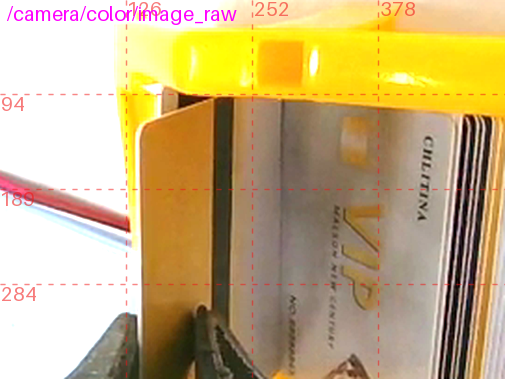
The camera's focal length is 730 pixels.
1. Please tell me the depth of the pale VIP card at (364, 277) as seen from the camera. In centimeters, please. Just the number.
18.9
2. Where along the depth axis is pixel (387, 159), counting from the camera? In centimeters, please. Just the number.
17.9
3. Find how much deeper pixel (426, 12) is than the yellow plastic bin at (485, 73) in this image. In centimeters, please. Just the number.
7.7
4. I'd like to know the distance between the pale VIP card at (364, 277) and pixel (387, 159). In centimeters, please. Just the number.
3.2
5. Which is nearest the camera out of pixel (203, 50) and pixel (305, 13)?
pixel (203, 50)
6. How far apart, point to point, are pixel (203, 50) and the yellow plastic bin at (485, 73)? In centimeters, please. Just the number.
4.2
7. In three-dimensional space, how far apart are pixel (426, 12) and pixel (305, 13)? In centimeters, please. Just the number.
2.9
